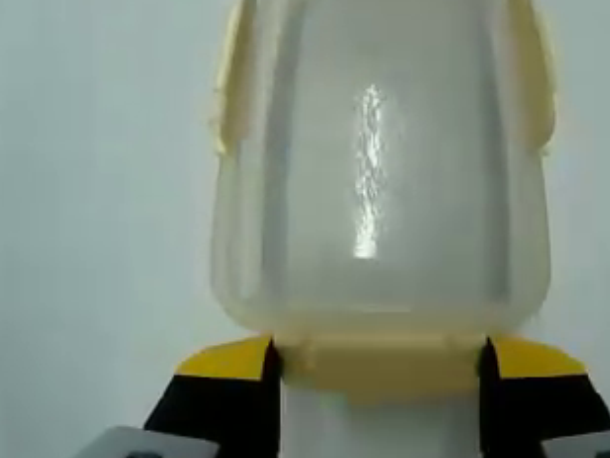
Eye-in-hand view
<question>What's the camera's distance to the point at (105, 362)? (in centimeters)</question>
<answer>Depth: 20.4 cm.</answer>
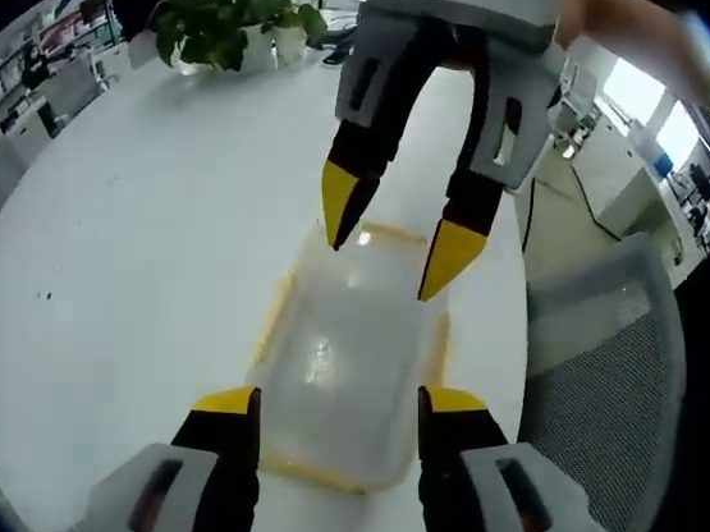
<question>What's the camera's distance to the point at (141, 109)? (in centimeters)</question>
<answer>Depth: 39.1 cm.</answer>
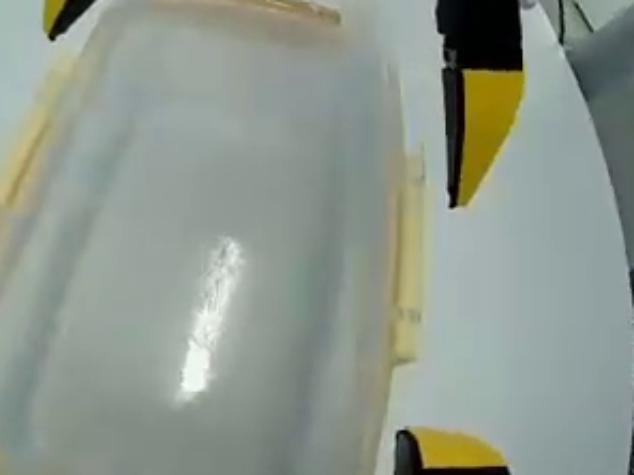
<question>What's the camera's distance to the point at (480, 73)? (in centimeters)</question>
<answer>Depth: 12.3 cm.</answer>
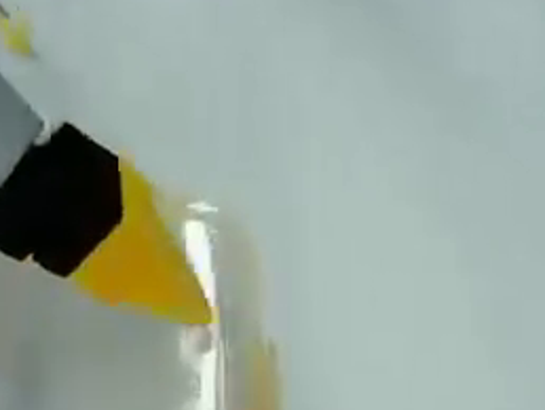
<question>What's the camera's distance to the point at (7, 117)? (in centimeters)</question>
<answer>Depth: 6.3 cm.</answer>
